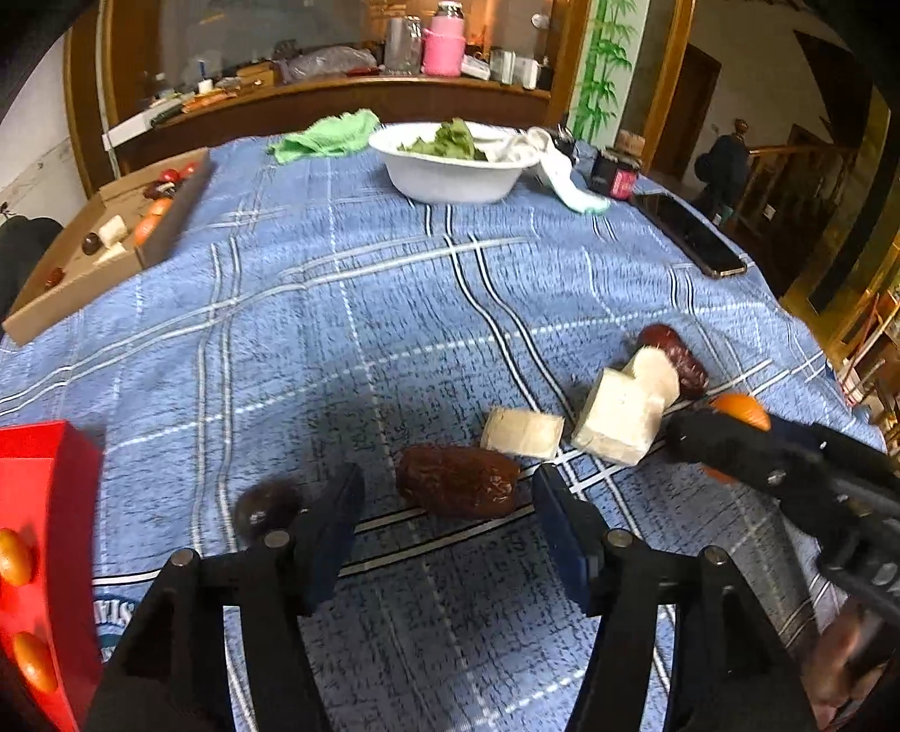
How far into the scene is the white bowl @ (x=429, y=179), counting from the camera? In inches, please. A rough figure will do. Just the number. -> 9
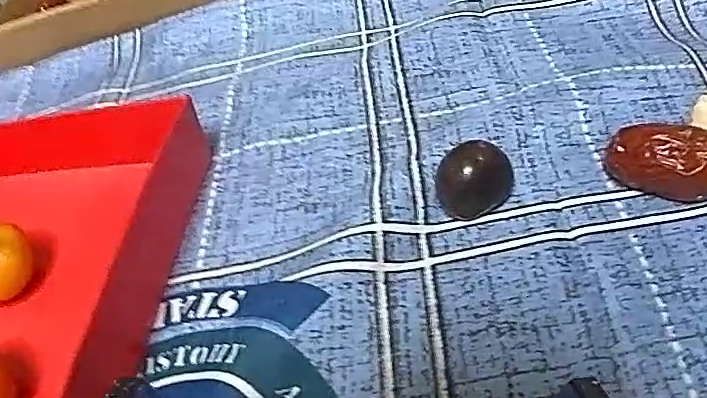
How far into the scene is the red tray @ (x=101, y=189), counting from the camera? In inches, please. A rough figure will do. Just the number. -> 10
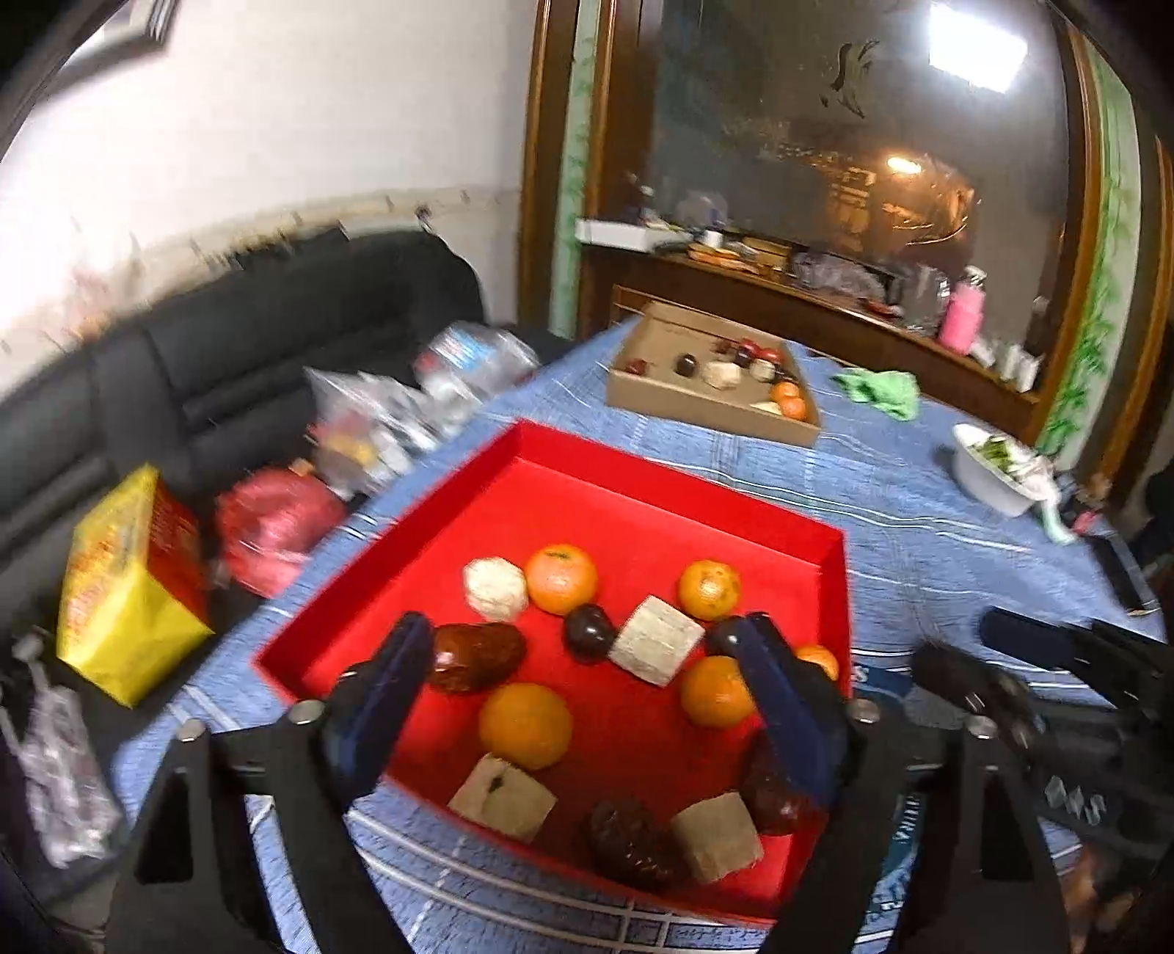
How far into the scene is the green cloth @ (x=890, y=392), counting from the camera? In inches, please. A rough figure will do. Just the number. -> 21
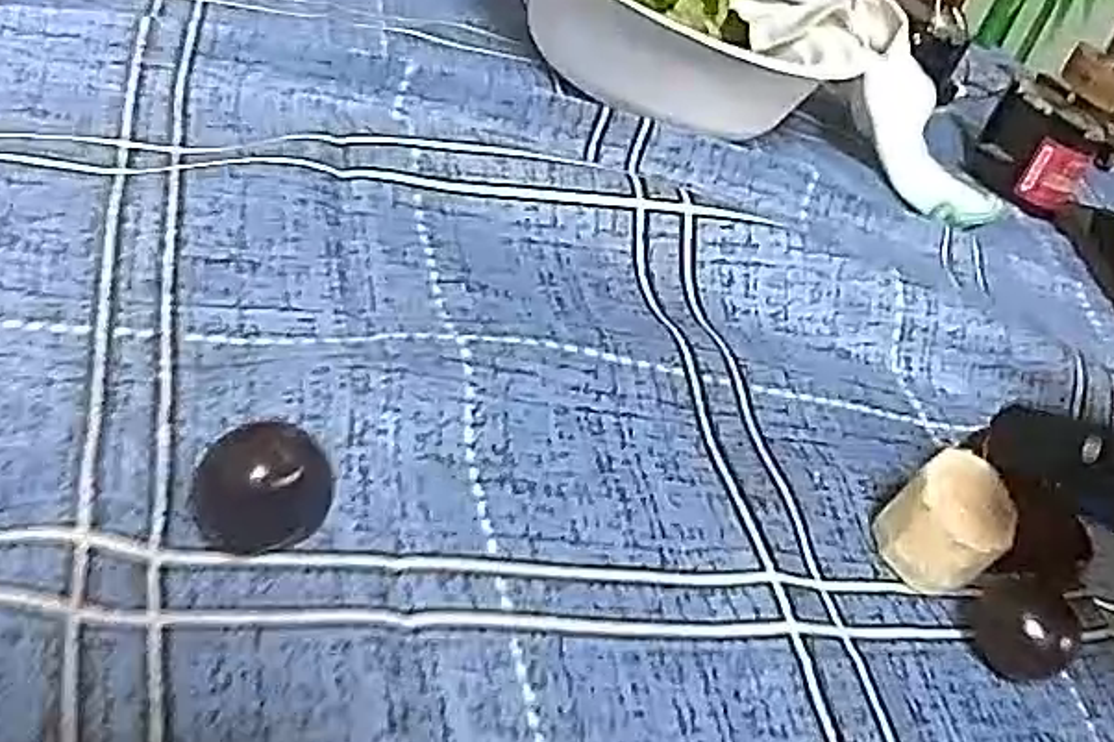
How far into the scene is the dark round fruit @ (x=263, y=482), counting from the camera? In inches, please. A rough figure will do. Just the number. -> 8
